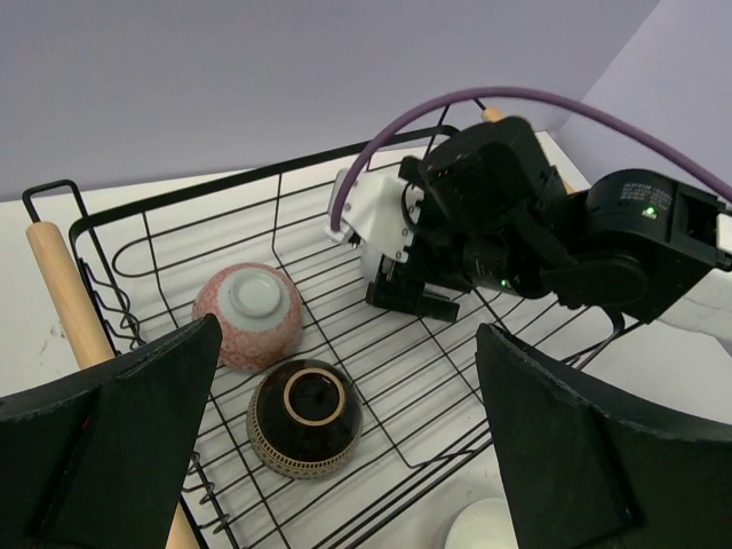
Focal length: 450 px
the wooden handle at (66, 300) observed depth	11 inches
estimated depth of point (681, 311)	10 inches
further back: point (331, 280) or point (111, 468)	Point (331, 280)
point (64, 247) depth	11 inches
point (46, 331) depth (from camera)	17 inches
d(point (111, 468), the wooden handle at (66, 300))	9 inches
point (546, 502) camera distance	4 inches
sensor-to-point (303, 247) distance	22 inches
